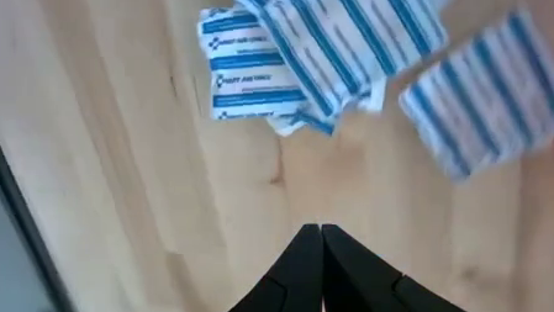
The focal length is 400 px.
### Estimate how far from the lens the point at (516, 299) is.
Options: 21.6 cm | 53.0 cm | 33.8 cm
21.6 cm

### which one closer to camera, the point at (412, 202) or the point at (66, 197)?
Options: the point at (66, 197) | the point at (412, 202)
the point at (412, 202)

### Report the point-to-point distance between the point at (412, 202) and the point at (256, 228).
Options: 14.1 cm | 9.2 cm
9.2 cm

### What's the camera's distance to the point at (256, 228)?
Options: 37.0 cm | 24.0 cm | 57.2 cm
24.0 cm

